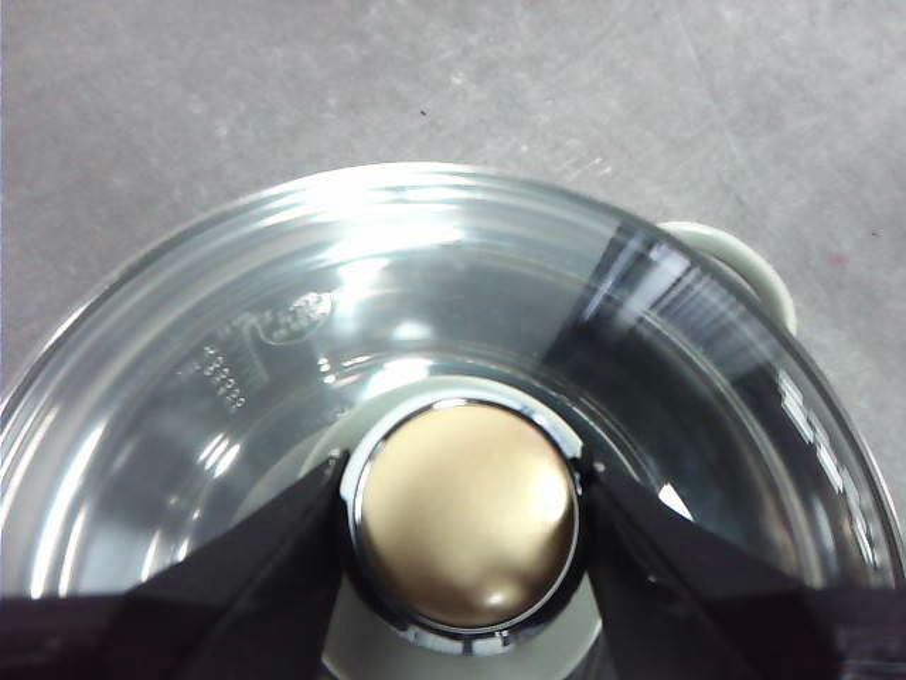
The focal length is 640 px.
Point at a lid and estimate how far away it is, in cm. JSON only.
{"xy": [344, 289], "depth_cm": 19.8}
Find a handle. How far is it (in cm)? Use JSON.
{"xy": [722, 247], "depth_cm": 24.6}
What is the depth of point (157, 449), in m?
0.19
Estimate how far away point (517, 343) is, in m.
0.21
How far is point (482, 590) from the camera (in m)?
0.10
